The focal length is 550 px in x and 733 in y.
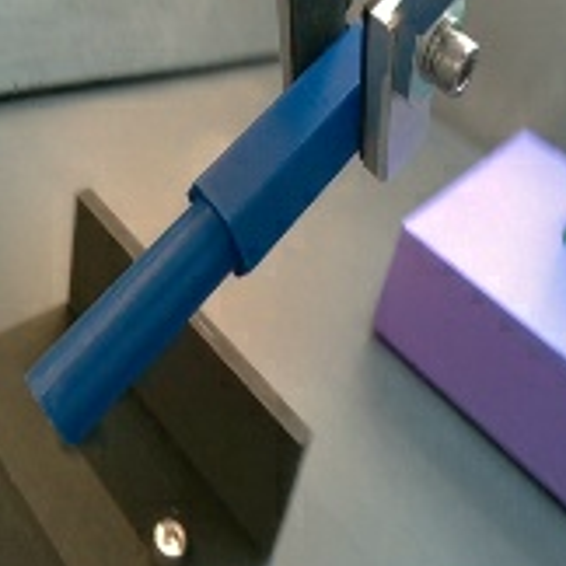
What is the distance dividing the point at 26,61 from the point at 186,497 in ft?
0.839

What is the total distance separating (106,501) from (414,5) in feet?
0.509

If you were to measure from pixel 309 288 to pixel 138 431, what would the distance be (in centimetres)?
12.7

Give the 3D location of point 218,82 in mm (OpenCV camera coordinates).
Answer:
(-54, -128, 458)

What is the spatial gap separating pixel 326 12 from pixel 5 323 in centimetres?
17.5

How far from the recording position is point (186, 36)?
44.8 cm

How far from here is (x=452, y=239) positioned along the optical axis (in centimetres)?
27.5

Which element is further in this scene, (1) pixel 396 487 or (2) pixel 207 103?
(2) pixel 207 103

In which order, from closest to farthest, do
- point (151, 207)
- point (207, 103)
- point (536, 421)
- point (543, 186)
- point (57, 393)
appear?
point (57, 393) → point (536, 421) → point (151, 207) → point (543, 186) → point (207, 103)

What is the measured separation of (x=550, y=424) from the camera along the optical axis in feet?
0.812

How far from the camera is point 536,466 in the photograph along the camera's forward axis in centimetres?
25.6

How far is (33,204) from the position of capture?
289 mm

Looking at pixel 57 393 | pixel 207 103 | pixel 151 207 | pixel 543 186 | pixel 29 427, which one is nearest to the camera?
pixel 57 393

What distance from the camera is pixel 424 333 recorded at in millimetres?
278

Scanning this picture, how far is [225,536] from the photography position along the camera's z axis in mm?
195

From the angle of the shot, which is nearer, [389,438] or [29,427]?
[29,427]

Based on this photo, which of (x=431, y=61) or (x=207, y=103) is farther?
(x=207, y=103)

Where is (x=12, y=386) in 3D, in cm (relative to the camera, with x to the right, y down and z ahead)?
(-9.9, 2.8, 20.9)

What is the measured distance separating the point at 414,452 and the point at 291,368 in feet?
0.210

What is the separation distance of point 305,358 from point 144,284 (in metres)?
0.170

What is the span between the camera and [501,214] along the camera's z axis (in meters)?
0.315

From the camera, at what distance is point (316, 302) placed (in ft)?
1.001

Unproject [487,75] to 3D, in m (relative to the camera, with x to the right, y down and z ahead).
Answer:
(0.203, -0.155, 0.517)
